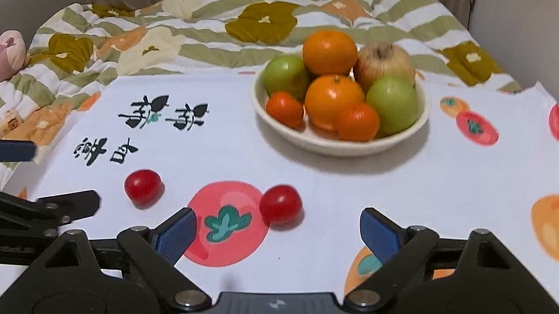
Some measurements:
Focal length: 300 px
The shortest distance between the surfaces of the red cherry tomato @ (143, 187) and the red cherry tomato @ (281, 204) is 3.8 inches.
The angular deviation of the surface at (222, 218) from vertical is 90 deg.
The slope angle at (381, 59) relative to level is 17 deg.
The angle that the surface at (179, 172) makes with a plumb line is 90 deg.
